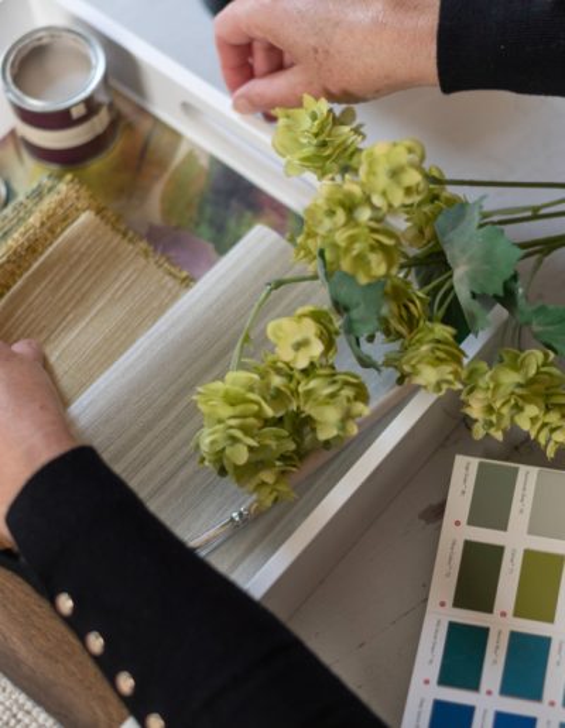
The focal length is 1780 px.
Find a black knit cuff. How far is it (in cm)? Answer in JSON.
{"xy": [62, 505], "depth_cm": 112.7}
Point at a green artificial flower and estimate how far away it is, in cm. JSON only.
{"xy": [245, 436], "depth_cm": 111.8}
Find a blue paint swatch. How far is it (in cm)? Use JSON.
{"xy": [526, 666], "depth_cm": 121.1}
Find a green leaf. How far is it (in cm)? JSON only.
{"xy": [475, 258], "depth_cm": 112.6}
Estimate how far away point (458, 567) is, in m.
1.247
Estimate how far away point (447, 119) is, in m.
1.442
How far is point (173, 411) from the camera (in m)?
1.299
